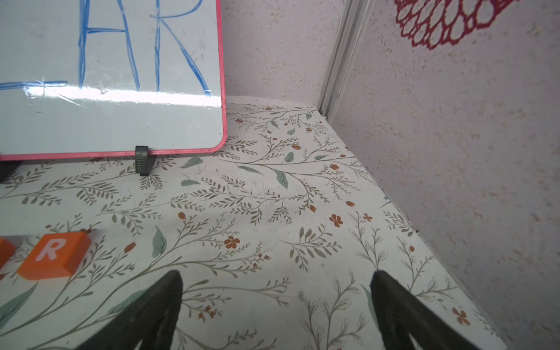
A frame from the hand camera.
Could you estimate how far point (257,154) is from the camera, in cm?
31.8 centimeters
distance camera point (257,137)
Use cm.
35.6 centimeters
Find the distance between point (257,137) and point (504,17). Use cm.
33.3 centimeters
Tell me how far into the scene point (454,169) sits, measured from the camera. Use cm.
26.6 centimeters
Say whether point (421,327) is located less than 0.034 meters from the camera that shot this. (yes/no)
no
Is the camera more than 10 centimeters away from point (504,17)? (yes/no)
yes
